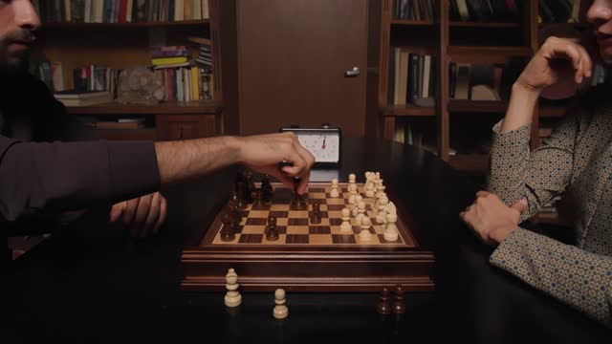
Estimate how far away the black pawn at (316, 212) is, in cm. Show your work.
Edge pixels: (315, 201), (315, 224)
Real span: about 5.3 cm
Span in pixels = 224 - 201 = 23 px
Focal length: about 470 px
Distance from the camera = focal length * real span / span in pixels = 470 * 5.3 / 23 = 108.3 cm
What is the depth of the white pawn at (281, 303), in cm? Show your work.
Edge pixels: (280, 288), (280, 319)
Real span: about 5.0 cm
Span in pixels = 319 - 288 = 31 px
Distance from the camera = focal length * real span / span in pixels = 470 * 5.0 / 31 = 75.8 cm
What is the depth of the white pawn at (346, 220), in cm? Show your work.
Edge pixels: (344, 208), (347, 233)
Real span: about 5.7 cm
Span in pixels = sqrt((347 - 344)^2 + (233 - 208)^2) = 25 px
Distance from the camera = focal length * real span / span in pixels = 470 * 5.7 / 25 = 107.2 cm
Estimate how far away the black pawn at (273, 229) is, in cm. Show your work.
Edge pixels: (272, 215), (272, 240)
Real span: about 5.3 cm
Span in pixels = 240 - 215 = 25 px
Distance from the camera = focal length * real span / span in pixels = 470 * 5.3 / 25 = 99.6 cm
